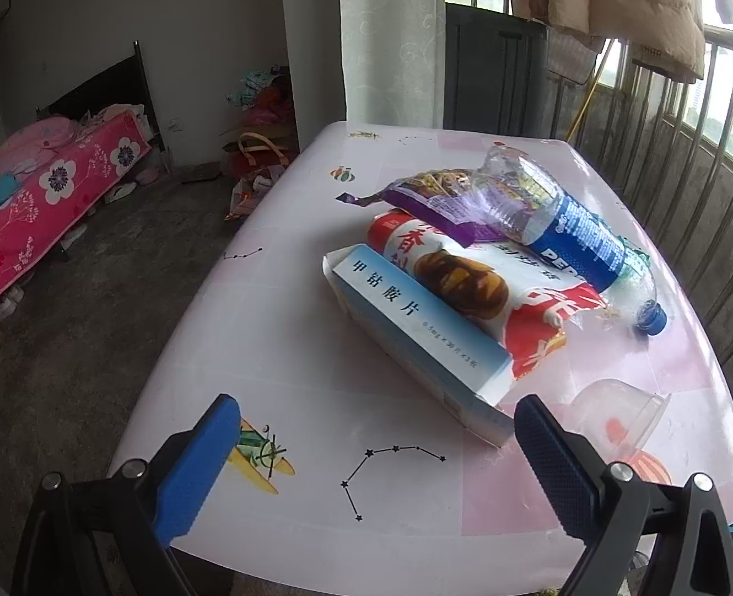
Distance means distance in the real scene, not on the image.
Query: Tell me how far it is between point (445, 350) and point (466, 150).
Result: 52 centimeters.
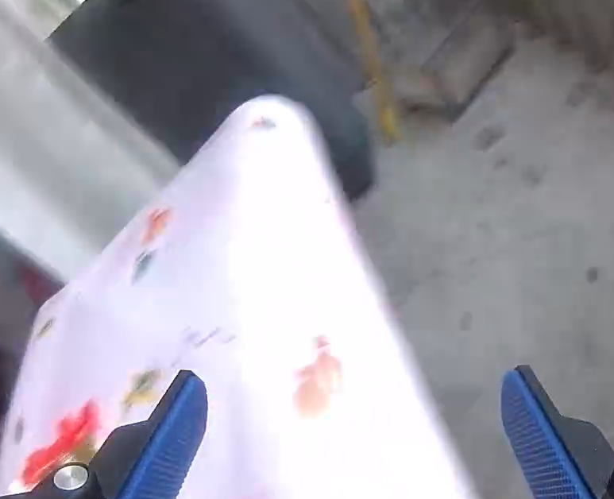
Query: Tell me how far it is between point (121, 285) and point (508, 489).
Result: 54 centimeters.
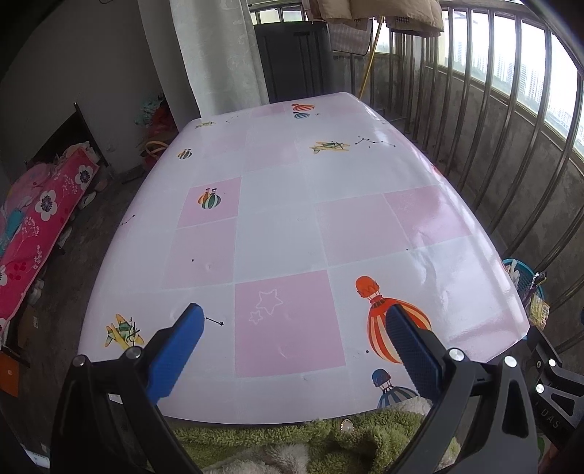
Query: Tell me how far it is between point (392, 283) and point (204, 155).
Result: 43 centimeters.
